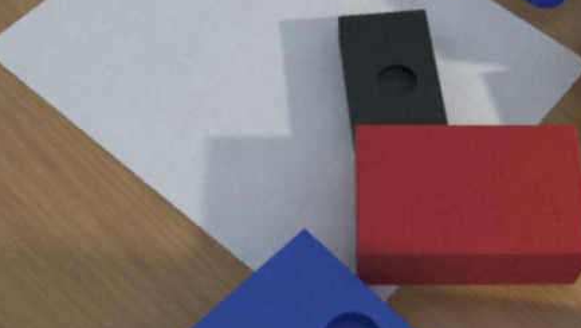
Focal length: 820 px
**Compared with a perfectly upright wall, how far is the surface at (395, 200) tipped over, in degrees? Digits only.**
90

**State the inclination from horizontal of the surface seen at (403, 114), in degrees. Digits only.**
0

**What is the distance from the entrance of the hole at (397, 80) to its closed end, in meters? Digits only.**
0.006

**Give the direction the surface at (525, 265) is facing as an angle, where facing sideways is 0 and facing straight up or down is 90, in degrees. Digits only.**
0

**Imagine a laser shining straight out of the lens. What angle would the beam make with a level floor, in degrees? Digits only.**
60

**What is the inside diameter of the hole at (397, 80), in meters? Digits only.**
0.030

